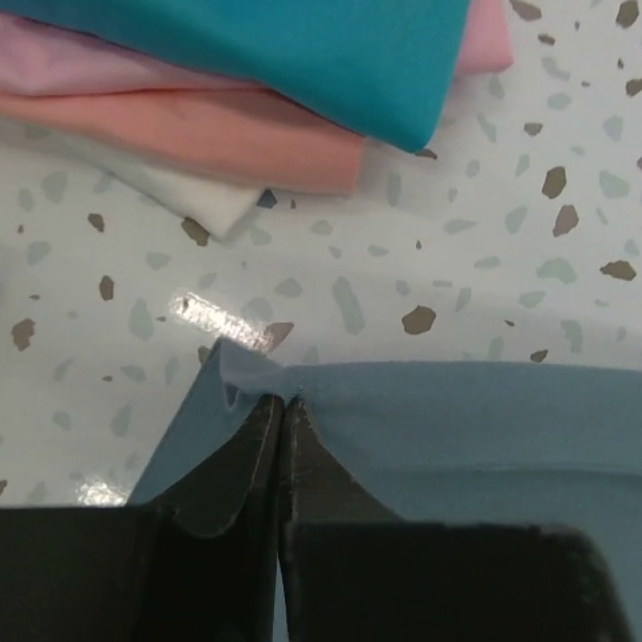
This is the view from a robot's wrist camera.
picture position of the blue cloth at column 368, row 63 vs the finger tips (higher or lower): higher
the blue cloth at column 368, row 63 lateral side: right
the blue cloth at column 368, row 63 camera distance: 207 mm
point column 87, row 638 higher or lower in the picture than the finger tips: lower
